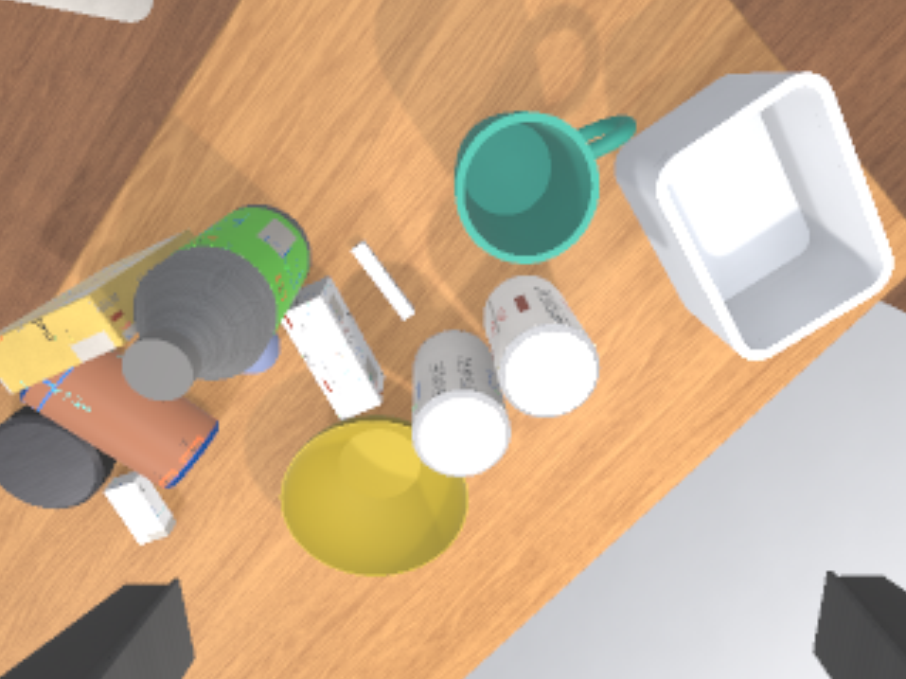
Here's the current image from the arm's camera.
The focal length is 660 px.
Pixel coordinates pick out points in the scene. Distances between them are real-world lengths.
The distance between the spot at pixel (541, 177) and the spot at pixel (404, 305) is 139 millimetres.
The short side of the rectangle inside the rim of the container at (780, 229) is 101 millimetres.
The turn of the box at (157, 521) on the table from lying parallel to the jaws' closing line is 75 deg.
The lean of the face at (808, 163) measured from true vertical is 0 deg.
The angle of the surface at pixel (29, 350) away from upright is 90 deg.
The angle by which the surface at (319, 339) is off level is 0 deg.
